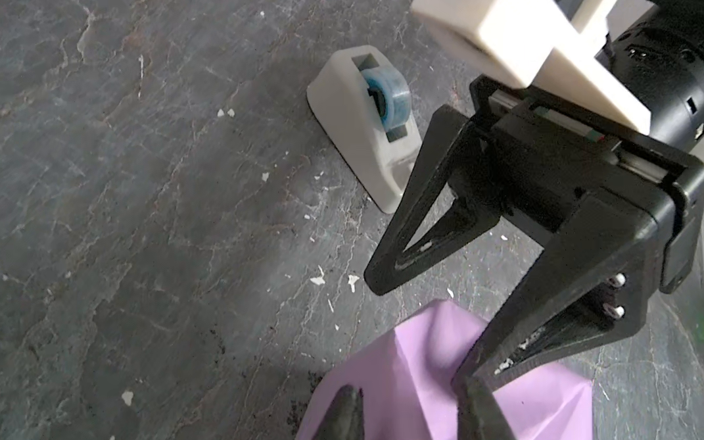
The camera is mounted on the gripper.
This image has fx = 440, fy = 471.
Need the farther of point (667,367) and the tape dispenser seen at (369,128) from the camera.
point (667,367)
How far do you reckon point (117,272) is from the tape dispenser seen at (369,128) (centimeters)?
17.3
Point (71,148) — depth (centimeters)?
27.2
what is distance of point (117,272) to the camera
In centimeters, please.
25.6
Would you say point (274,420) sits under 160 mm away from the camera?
No
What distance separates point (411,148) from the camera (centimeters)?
33.9
